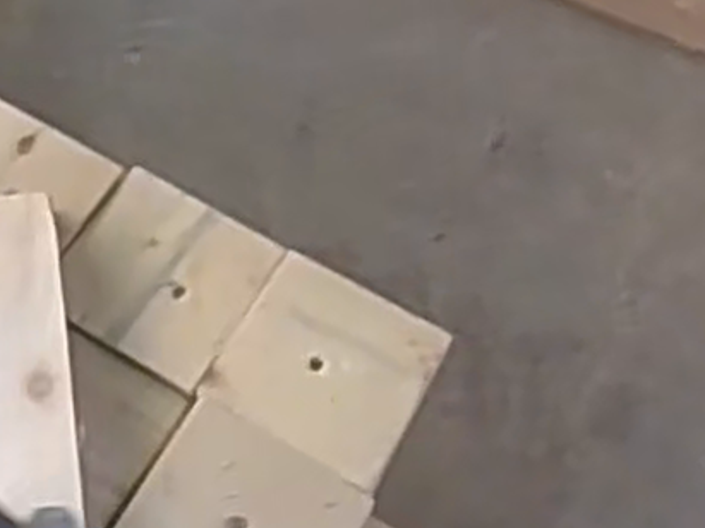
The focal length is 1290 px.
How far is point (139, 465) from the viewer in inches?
22.15

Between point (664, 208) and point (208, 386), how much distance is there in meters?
0.541

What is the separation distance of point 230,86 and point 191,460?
1.728ft

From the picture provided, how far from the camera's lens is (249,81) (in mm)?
1044

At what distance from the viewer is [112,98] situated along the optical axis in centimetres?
101.2

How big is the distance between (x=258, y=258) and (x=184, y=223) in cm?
4.0

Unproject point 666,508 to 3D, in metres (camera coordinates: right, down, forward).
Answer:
(0.203, 0.158, 0.889)

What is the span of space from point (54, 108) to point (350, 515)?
1.811 feet

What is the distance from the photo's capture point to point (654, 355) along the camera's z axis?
3.215ft

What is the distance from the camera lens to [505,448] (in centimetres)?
88.6

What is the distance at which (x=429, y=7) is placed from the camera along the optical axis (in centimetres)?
110.4

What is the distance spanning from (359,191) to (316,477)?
461mm

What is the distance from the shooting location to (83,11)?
3.443 feet

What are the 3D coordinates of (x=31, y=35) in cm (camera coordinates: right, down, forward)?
(-26.5, -18.8, 103.2)

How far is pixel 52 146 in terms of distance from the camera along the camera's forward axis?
0.633 m

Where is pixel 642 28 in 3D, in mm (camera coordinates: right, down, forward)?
(244, -200, 1099)

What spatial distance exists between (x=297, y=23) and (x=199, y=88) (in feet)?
0.355

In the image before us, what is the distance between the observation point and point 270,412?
588 mm
